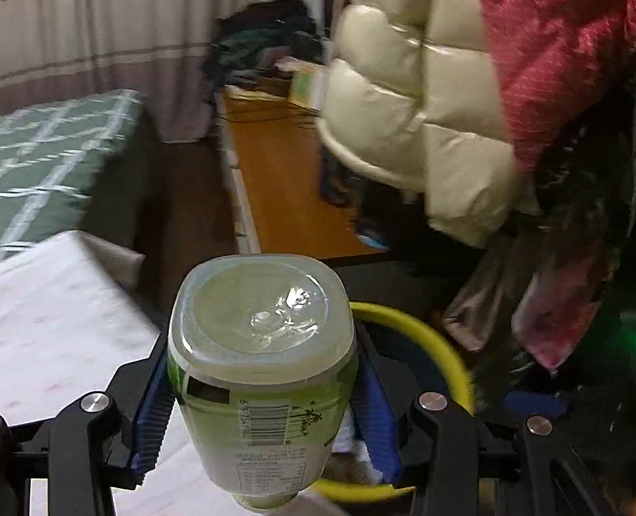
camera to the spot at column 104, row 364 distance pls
~275 millimeters
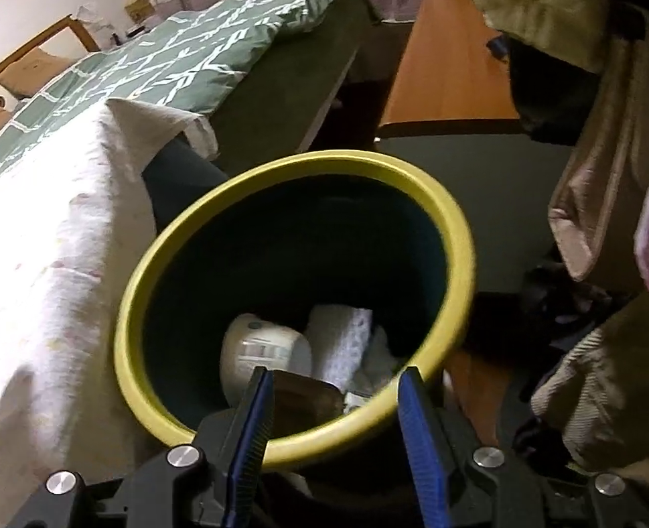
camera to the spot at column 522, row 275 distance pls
~659 millimeters
